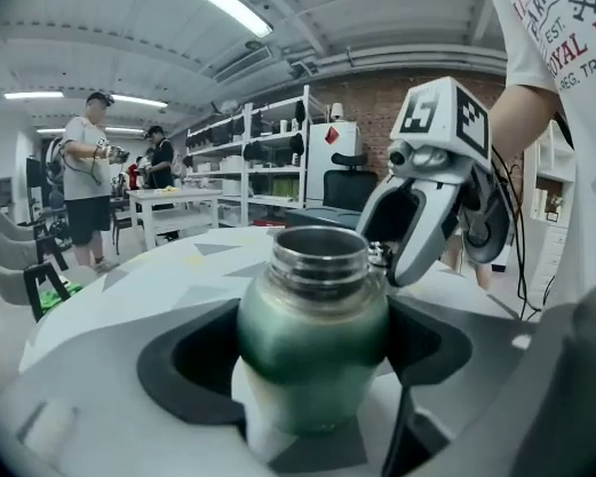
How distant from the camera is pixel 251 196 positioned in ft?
8.428

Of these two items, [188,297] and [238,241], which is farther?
[238,241]

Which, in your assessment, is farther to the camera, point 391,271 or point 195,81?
point 195,81

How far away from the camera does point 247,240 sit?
0.411 meters

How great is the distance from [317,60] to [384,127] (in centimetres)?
131.3

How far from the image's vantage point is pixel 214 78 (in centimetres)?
206.9

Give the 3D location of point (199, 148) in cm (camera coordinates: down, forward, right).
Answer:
(-175.9, 294.4, -202.3)

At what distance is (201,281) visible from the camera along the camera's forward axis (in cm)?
23.6

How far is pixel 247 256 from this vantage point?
1.068ft

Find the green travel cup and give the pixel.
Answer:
(310,338)

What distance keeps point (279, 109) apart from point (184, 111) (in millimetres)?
3574

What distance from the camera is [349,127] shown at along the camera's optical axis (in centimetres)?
149.1

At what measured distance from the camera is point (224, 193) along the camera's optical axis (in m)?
2.723

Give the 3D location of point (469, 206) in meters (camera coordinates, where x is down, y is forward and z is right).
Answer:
(-0.027, 0.122, 0.170)

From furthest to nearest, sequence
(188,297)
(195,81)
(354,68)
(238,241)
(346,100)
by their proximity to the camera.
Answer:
(195,81) > (346,100) > (354,68) > (238,241) > (188,297)

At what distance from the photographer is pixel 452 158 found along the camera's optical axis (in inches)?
3.98

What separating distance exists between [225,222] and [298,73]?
274.5 cm

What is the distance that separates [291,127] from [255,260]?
7.201 ft
